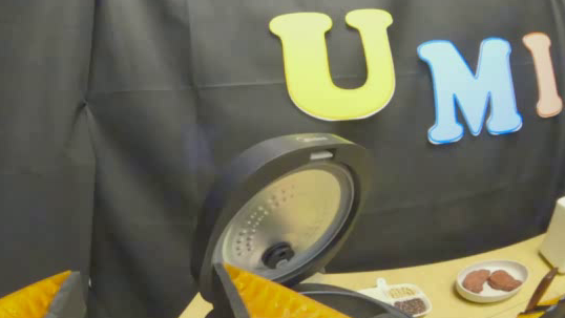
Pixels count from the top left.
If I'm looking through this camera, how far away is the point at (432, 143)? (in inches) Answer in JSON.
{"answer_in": 36.2}
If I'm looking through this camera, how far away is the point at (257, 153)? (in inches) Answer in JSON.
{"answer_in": 14.0}
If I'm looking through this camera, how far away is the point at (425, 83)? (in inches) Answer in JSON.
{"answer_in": 35.8}
